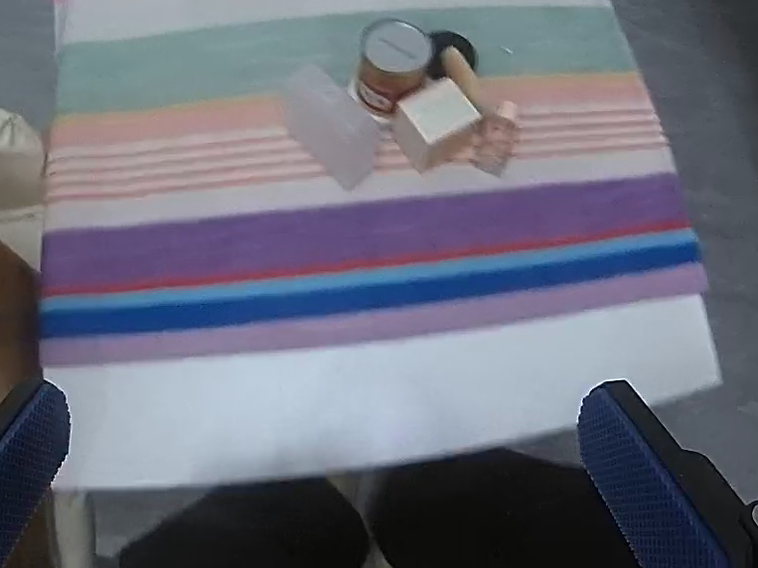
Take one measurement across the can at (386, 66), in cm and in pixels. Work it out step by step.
Physical span ≈ 5.0 cm
Opposite edges: (359, 60), (424, 76)
Apparent span = √((424 − 359)² + (76 − 60)²) = 67 px
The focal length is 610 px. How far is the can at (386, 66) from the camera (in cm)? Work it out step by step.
Depth = focal length × physical span ÷ apparent span = 610 × 5.0 ÷ 67 = 45.5 cm
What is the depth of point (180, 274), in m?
0.47
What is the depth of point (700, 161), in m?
1.01
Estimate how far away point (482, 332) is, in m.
0.45
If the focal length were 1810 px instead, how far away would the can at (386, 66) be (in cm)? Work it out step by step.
Depth = focal length × physical span ÷ apparent span = 1810 × 5.0 ÷ 67 = 135.1 cm
